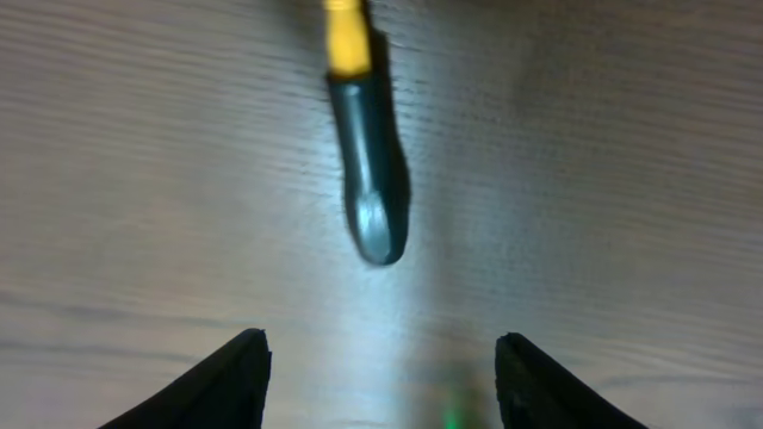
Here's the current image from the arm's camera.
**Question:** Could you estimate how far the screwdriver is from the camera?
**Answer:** Roughly 13.0 centimetres.

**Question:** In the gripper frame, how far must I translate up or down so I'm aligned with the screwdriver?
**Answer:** Up 2.1 centimetres.

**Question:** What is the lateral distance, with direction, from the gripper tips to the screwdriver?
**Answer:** Left 0.3 centimetres.

